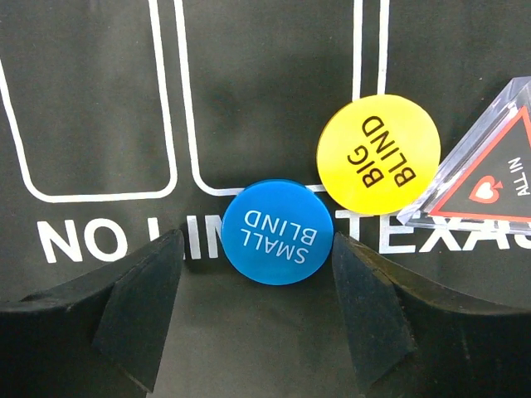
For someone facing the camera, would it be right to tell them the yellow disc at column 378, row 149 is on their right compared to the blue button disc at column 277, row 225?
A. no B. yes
A
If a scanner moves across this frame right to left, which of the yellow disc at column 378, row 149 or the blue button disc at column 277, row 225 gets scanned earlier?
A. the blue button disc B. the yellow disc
B
